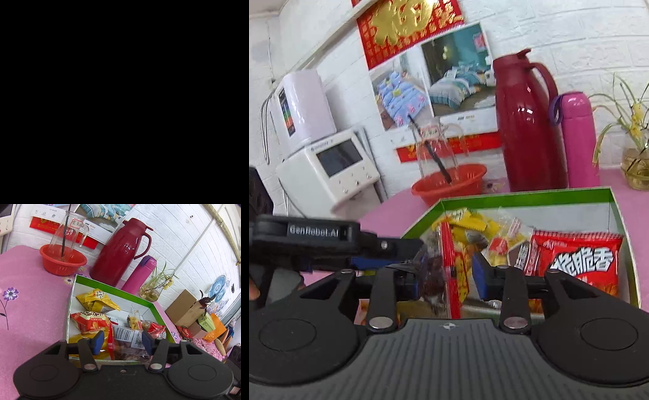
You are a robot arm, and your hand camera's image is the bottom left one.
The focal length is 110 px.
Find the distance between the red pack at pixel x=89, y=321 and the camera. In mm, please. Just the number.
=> 200
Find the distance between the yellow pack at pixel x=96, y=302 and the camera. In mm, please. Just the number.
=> 232
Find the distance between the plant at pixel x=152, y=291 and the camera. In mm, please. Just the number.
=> 535
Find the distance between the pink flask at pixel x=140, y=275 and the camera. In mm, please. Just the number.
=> 419
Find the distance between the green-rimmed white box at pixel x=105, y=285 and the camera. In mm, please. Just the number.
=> 292
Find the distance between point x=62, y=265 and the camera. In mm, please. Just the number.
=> 279
